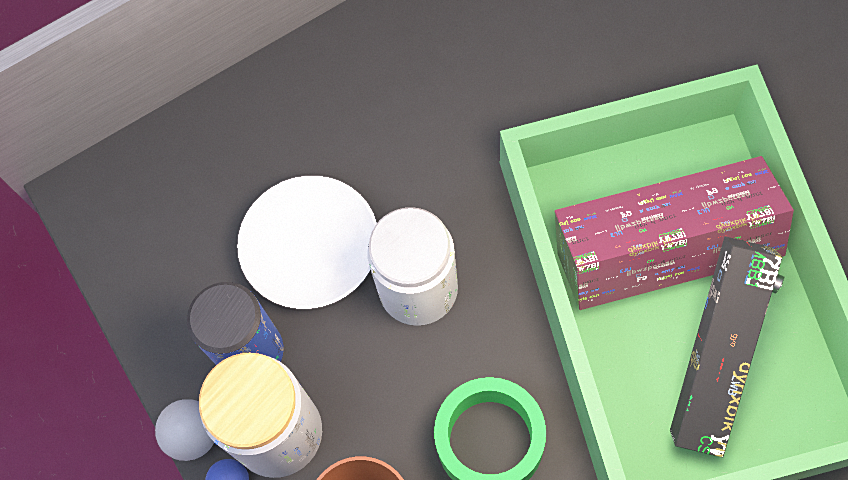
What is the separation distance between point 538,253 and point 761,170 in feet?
0.738

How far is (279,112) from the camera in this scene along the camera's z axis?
1.190 m

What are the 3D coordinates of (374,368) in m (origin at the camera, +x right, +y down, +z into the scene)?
(-0.048, 0.124, 1.086)

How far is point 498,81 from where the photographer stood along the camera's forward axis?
3.897ft

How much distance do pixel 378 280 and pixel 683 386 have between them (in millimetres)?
295

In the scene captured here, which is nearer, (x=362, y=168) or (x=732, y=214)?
(x=732, y=214)

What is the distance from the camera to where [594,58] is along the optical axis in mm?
1190

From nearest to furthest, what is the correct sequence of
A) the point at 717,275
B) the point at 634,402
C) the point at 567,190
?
1. the point at 717,275
2. the point at 634,402
3. the point at 567,190

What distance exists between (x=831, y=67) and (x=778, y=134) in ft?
0.520

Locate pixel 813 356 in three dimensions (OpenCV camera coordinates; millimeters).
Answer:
(369, 110, 1061)

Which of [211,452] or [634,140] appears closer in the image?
[211,452]

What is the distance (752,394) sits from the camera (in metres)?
1.052

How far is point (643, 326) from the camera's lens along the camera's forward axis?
1082 millimetres

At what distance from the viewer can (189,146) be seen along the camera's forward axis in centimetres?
118.3

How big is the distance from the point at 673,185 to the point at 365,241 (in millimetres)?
304

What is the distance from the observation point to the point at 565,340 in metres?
1.008

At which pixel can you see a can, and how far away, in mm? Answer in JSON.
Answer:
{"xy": [232, 323], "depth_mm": 982}

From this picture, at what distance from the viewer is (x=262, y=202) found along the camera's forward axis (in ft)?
3.705
